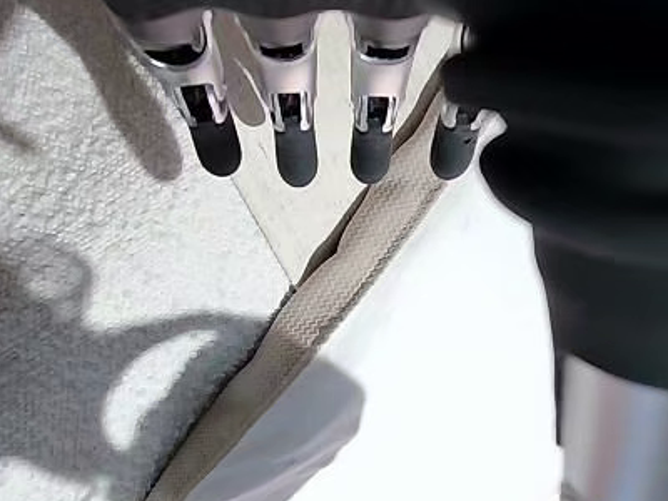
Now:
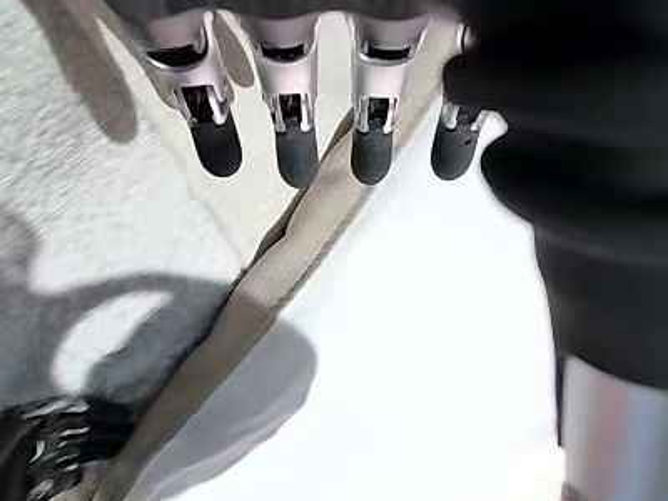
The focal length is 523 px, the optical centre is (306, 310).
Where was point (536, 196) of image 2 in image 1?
on the gripper
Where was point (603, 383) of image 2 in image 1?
on the gripper
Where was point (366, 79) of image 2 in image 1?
on the gripper
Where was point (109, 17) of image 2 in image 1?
hidden
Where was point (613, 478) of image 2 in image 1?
on the gripper
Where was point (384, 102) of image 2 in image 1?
on the gripper
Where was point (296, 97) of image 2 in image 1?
on the gripper
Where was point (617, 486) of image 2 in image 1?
on the gripper
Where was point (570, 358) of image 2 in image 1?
on the gripper
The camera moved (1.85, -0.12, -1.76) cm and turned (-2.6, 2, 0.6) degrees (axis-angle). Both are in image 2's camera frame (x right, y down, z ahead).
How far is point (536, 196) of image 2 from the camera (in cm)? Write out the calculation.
Match in image 1: it moves with the camera, so can't triangulate
Depth ~ 6.6 cm
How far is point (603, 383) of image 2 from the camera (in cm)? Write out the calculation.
Match in image 1: it moves with the camera, so can't triangulate
Depth ~ 7.1 cm
